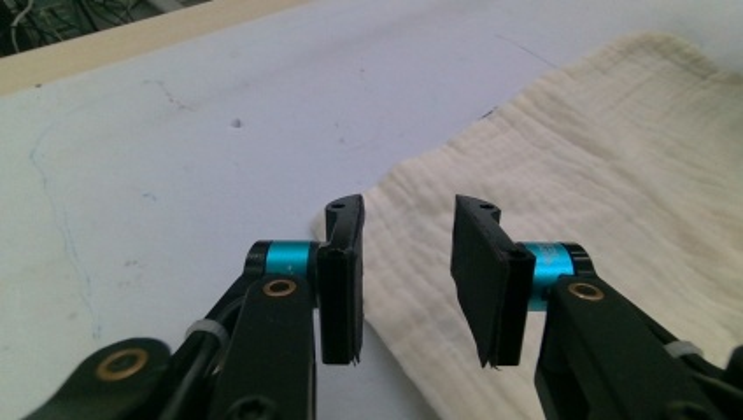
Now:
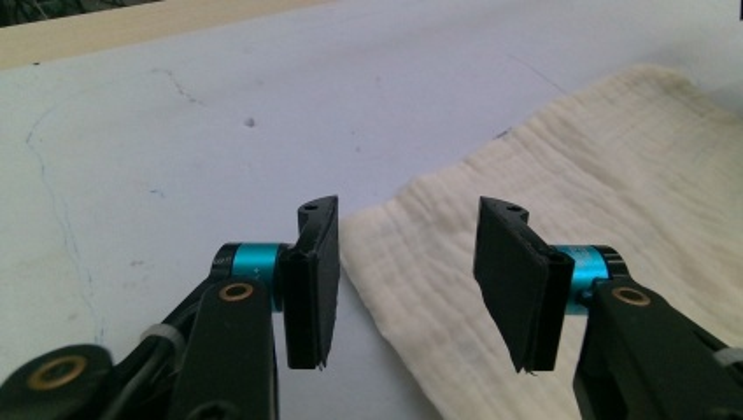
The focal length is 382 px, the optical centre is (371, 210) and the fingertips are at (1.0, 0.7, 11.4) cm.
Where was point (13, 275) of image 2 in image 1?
[19, 280]
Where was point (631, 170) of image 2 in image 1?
[624, 140]
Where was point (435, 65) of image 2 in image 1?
[419, 52]
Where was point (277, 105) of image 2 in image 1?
[263, 105]
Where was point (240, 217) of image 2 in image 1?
[228, 214]
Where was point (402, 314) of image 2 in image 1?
[383, 296]
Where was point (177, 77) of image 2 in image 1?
[168, 87]
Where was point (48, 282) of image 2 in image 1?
[50, 285]
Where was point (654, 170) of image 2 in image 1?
[649, 138]
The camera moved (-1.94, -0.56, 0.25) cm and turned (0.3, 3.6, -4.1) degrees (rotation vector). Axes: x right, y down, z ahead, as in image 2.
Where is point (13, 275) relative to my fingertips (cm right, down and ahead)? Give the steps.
Same point in image 1: (19, 280)
Lens distortion: small
Corrected for the turn = (19, 280) rotated by (-0.3, -3.6, 4.1) degrees = (-33, 259)
Disparity in x = -33 - 13 = -46 px
Pixels from centre = -33 - 371 = -404 px
Depth = (focal length × move right - pixels from centre × move ahead) / disparity = (382 × (-1.94) - (-404) × 0.25) / (-46) = (-741.08 - (-101)) / (-46) = -640.08 / (-46) = 13.9 cm
Right of the camera ≈ -13.2 cm
Down from the camera ≈ 2.4 cm
From the fingertips = (right, down, depth) - fingertips = (-13.2, 2.4, 13.9) - (1.0, 0.7, 11.4) = (-14.2, 1.7, 2.5) cm
If I closed now, would that point be between the fingertips? no
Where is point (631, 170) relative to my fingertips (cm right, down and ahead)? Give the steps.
Same point in image 1: (624, 140)
Lens distortion: small
Corrected for the turn = (624, 140) rotated by (-0.3, -3.6, 4.1) degrees = (595, 161)
Disparity in x = 595 - 631 = -36 px
Pixels from centre = 595 - 371 = 224 px
Depth = (focal length × move right - pixels from centre × move ahead) / disparity = (382 × (-1.94) - 224 × 0.25) / (-36) = (-741.08 - 56) / (-36) = -797.08 / (-36) = 22.1 cm
Right of the camera ≈ 15.2 cm
Down from the camera ≈ -2.3 cm
From the fingertips = (right, down, depth) - fingertips = (15.2, -2.3, 22.1) - (1.0, 0.7, 11.4) = (14.2, -3.0, 10.7) cm
If I closed now, would that point be between the fingertips? no
